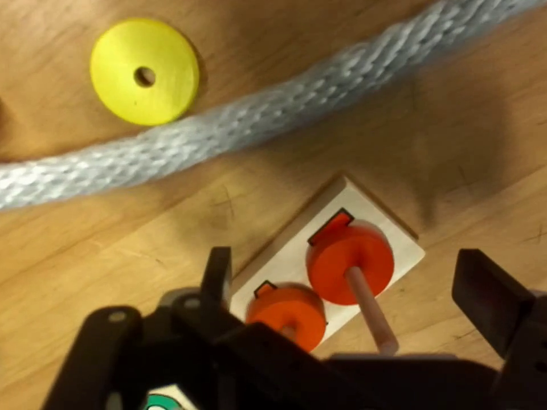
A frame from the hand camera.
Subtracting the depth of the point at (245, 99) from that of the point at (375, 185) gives 3.1 centimetres.
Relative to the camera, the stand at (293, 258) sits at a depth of 18.4 centimetres.
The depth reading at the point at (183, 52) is 14.3 centimetres.
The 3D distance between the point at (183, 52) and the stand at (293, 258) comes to 9.5 centimetres.
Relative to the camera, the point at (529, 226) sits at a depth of 20.2 centimetres.
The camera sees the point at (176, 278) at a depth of 19.6 centimetres.
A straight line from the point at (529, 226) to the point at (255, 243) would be 13.1 centimetres long.
